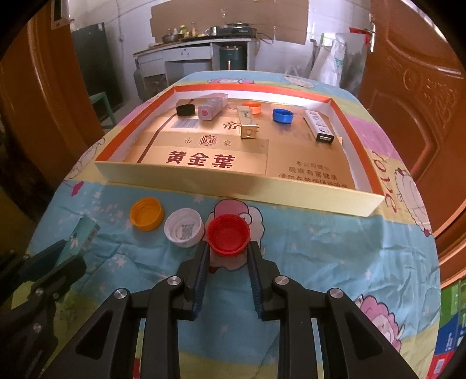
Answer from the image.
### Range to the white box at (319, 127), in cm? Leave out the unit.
20.5

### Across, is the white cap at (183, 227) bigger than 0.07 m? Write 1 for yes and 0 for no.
0

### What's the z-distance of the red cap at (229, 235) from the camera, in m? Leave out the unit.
0.131

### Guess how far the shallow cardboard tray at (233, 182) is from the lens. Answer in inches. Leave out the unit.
5.6

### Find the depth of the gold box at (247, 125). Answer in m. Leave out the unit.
0.191

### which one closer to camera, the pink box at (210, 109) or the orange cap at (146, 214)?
orange cap

